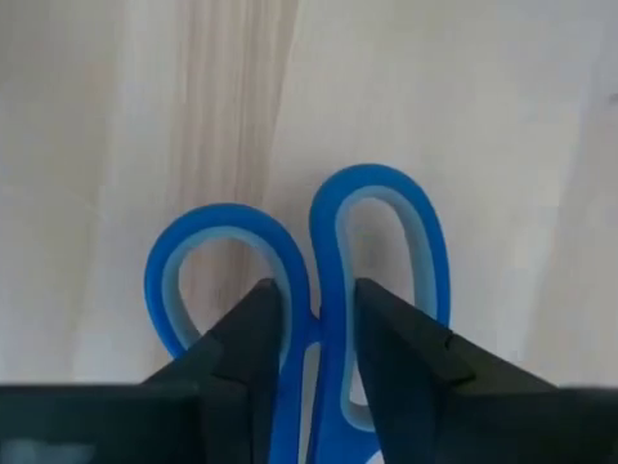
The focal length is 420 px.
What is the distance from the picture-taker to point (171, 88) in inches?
4.43

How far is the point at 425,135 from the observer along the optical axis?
12.7 centimetres

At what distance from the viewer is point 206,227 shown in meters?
0.10

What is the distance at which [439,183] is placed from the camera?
129mm

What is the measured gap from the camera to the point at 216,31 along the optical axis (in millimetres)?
113

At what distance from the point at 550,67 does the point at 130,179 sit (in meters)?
0.13

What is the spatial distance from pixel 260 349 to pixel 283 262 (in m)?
0.03

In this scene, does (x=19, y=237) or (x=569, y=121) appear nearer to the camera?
(x=19, y=237)

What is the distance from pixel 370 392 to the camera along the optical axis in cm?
9.0

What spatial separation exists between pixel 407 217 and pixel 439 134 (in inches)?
1.19

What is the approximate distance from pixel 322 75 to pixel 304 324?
0.07m

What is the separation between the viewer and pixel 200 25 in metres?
0.11

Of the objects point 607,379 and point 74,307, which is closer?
point 74,307

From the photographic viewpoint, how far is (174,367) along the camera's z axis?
0.06 meters

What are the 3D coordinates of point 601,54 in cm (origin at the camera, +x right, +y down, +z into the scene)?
(8.8, -5.3, 13.3)

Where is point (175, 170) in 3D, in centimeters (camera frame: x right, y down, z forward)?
(-3.8, -1.7, 11.5)

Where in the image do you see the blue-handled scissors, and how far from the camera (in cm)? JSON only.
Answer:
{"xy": [301, 303], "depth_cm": 10.2}
